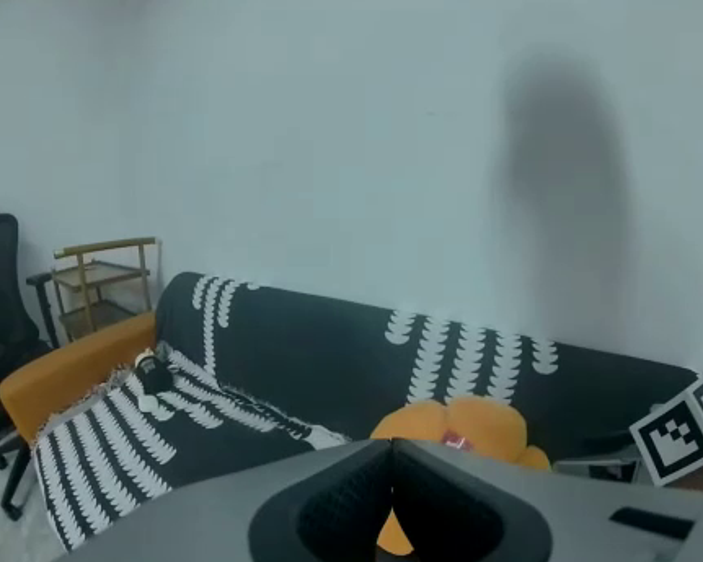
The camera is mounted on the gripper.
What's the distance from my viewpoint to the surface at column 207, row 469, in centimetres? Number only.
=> 36.5
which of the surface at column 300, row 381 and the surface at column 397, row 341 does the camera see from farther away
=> surface at column 300, row 381
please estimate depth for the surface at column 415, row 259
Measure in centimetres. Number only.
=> 44.4
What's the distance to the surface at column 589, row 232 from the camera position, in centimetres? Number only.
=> 29.7
